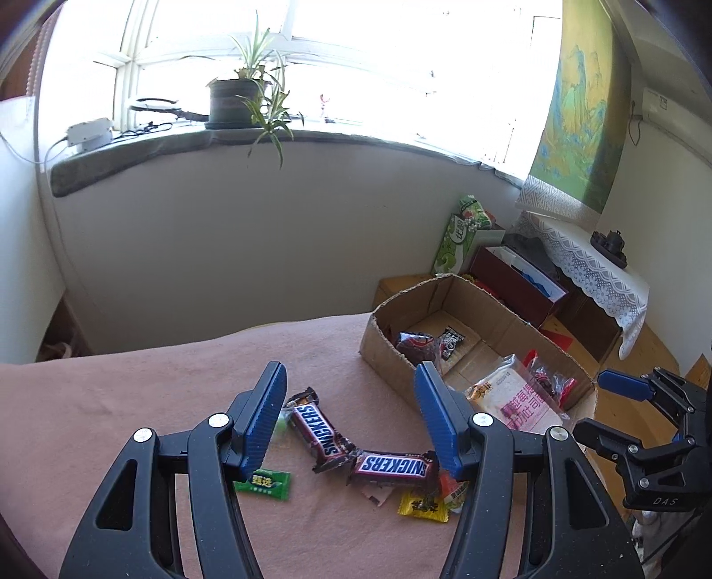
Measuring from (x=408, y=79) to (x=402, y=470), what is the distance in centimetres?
168.1

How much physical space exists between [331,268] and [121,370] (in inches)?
24.53

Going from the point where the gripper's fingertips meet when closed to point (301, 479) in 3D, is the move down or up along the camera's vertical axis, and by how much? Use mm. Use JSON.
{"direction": "down", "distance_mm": 115}

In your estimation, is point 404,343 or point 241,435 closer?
point 241,435

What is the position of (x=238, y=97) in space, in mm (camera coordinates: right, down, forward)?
(-229, -401, 415)

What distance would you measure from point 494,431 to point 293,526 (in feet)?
0.590

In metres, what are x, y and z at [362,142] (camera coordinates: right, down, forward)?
(0.026, -0.364, 0.584)

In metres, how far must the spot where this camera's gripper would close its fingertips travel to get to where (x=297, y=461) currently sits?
0.131

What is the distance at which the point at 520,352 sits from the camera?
0.301 metres

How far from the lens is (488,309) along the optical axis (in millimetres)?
328

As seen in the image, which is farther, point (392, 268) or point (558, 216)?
point (558, 216)

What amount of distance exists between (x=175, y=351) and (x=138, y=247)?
410 millimetres

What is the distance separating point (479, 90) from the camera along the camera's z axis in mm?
1314

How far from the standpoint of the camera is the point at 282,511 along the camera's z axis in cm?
15.8

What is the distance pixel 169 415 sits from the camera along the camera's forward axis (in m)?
0.197

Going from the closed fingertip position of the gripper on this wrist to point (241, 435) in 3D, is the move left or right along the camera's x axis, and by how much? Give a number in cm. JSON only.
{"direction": "left", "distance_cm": 3.3}

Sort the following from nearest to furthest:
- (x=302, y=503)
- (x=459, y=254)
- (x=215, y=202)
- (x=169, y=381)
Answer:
(x=302, y=503) < (x=169, y=381) < (x=215, y=202) < (x=459, y=254)

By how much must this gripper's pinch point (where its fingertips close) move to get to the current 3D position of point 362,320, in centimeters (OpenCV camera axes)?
(1.5, -0.3, 21.7)

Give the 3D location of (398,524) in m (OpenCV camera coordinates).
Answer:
(0.038, 0.183, 0.158)

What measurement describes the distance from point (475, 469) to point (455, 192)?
34.73 inches

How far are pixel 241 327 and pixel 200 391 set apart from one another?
1.843 ft

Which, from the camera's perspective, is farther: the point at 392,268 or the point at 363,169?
the point at 392,268

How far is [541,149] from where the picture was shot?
0.776 meters

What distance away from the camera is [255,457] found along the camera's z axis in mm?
70

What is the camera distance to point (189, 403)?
212 mm

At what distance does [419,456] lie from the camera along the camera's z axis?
0.624ft

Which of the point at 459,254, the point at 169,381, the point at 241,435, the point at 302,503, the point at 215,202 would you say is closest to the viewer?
the point at 241,435
